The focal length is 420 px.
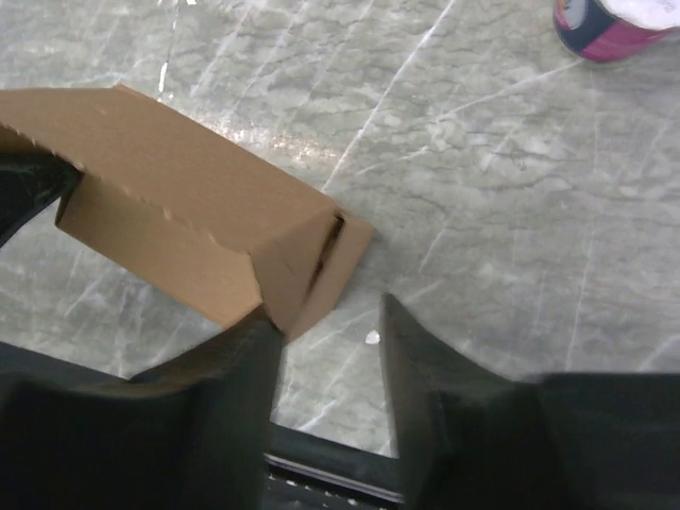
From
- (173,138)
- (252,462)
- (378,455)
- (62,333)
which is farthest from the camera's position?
(62,333)

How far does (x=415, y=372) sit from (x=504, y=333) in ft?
0.629

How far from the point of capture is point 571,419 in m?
0.032

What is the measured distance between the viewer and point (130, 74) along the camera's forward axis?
0.274m

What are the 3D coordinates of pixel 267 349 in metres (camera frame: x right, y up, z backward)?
(-0.021, -0.025, -0.109)

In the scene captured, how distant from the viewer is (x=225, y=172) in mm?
133

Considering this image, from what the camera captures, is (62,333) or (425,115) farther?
(62,333)

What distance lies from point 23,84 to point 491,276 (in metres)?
0.337

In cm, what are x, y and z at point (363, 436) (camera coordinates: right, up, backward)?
(1.0, -11.7, -26.6)

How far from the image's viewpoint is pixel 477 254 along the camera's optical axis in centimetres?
25.1

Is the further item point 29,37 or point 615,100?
point 29,37

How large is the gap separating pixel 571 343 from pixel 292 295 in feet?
0.623

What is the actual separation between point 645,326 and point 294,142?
236mm

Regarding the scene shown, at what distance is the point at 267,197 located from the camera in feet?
0.427

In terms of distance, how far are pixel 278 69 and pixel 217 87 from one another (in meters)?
0.042

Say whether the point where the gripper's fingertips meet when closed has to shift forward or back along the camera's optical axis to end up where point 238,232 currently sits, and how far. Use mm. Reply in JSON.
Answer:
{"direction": "back", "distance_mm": 43}

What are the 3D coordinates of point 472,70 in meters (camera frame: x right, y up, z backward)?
(0.074, 0.108, -0.246)

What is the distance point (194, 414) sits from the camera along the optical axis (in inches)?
2.39

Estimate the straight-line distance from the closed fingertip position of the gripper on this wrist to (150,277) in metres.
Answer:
0.079

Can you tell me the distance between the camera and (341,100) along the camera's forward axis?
0.257 metres

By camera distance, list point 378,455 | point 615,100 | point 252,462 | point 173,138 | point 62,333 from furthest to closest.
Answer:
point 62,333, point 378,455, point 615,100, point 173,138, point 252,462

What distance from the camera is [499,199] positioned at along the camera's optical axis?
0.813 feet

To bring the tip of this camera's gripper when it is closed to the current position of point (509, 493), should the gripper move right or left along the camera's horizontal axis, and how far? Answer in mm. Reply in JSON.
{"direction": "right", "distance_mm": 20}

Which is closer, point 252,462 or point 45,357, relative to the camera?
point 252,462

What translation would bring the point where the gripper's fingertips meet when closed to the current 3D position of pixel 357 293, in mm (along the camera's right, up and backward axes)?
(11, -7, -112)

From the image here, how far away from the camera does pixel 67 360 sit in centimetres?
29.1

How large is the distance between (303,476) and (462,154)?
230mm
